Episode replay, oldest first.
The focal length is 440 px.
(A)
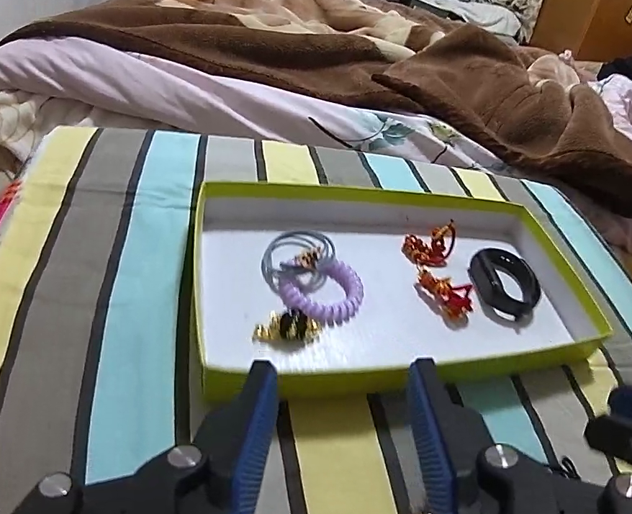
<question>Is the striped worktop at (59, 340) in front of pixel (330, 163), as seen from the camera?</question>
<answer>Yes.</answer>
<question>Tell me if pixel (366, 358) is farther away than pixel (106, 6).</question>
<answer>No.</answer>
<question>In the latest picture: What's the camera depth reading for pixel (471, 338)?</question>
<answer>That's 279 mm.</answer>
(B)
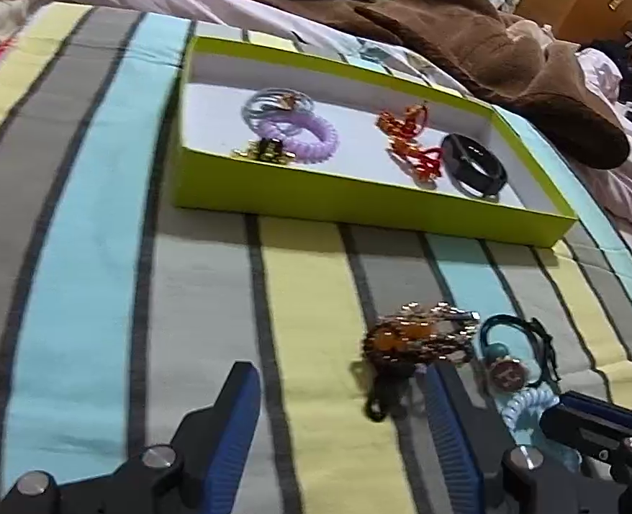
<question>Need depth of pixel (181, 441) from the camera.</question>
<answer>The depth is 84 mm.</answer>
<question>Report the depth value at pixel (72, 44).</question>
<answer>Looks like 283 mm.</answer>
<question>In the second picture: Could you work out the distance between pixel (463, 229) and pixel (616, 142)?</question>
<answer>Roughly 533 mm.</answer>
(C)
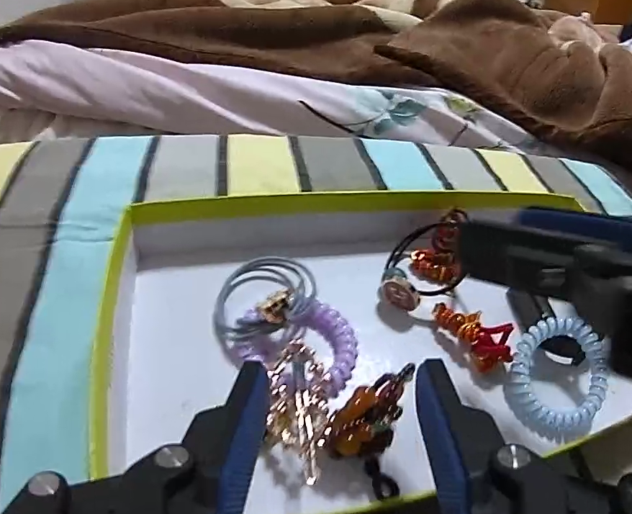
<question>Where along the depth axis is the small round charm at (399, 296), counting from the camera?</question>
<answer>Looks like 216 mm.</answer>
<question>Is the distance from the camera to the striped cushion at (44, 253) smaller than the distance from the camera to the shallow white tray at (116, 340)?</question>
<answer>No.</answer>
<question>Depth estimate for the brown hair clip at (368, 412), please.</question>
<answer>The depth is 149 mm.</answer>
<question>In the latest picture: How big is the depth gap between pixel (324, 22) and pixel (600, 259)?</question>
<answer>It's 548 mm farther away.</answer>
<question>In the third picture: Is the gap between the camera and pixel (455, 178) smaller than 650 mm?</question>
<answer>Yes.</answer>
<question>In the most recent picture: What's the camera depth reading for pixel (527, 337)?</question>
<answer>188 mm.</answer>
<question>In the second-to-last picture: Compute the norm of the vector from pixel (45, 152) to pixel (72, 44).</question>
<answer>roughly 144 mm</answer>
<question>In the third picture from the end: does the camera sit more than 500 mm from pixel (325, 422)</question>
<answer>No.</answer>
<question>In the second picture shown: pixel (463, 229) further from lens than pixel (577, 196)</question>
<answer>No.</answer>
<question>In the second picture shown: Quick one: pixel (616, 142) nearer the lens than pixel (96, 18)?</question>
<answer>No.</answer>
